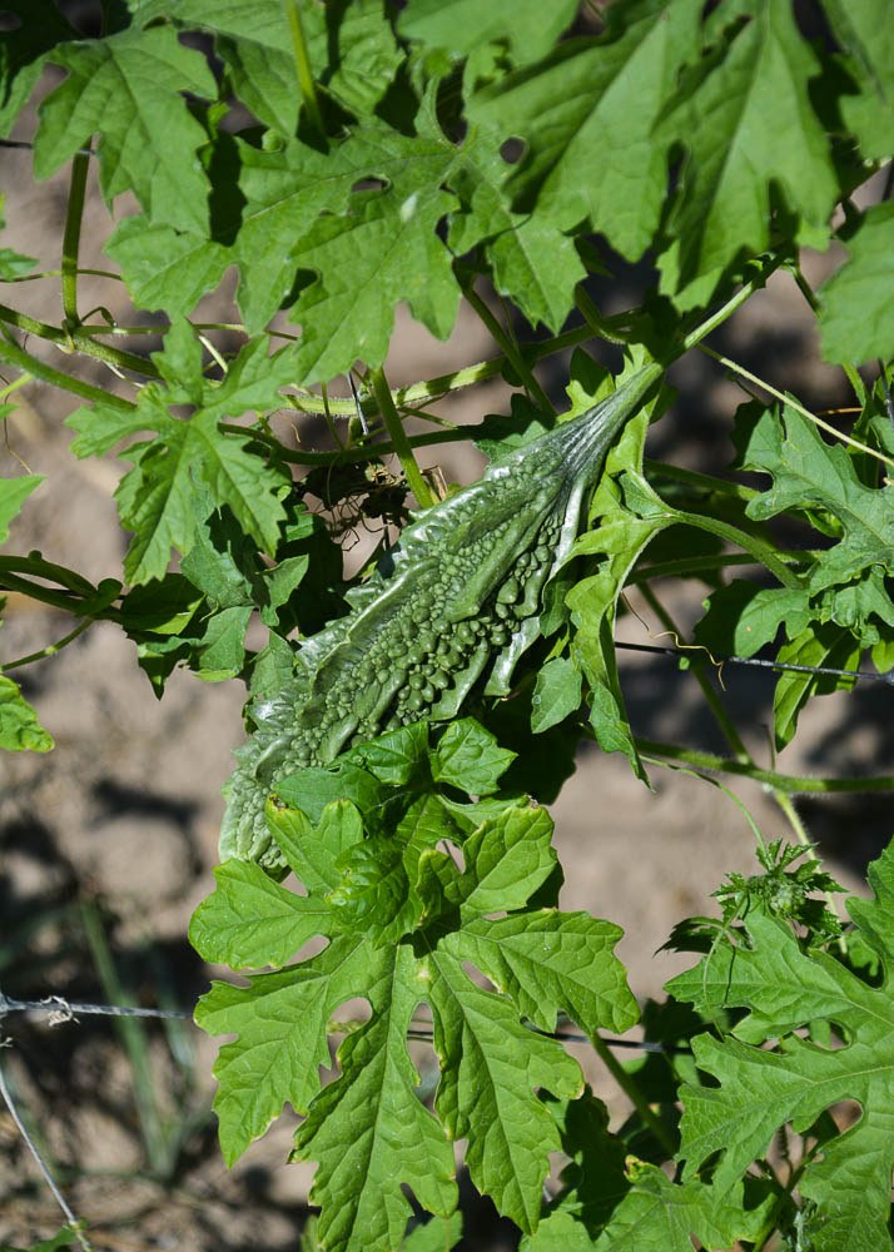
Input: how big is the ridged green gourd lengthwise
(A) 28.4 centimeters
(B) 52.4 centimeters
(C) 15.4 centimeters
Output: C
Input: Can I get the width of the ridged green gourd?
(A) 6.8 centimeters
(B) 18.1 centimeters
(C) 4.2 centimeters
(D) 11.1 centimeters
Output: C
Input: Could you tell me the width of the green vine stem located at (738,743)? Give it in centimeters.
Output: 0.3 centimeters
